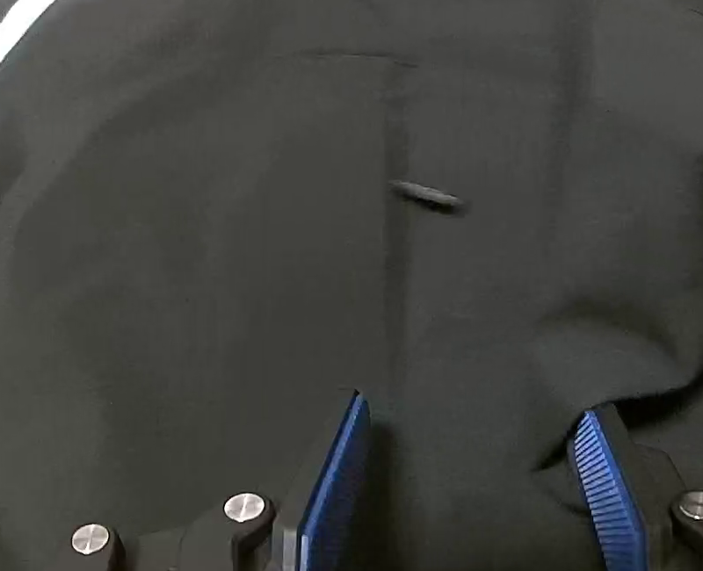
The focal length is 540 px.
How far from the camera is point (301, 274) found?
0.160 metres

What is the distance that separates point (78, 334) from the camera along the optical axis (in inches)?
6.48

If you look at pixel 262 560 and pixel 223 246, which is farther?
pixel 223 246

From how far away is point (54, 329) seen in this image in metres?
0.168

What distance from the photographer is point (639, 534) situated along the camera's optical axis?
6.8 cm

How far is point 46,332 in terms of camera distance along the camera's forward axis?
16.8 centimetres

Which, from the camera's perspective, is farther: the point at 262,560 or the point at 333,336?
the point at 333,336

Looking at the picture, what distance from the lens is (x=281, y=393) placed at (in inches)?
5.71

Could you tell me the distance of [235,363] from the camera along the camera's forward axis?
0.497 feet

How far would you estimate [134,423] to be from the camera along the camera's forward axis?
14.7cm

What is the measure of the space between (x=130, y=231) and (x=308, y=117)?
3.01 inches

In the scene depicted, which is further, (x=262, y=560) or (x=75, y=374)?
(x=75, y=374)

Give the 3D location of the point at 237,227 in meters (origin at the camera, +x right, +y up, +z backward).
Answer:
(-0.037, 0.018, -0.172)

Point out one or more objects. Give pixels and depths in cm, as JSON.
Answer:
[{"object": "large black jacket", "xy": [322, 171], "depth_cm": 17.8}]

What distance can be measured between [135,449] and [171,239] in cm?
7.0

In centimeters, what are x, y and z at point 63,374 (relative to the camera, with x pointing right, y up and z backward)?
(-9.6, -2.9, -15.9)

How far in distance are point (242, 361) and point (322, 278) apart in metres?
0.033

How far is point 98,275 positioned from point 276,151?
0.076 meters
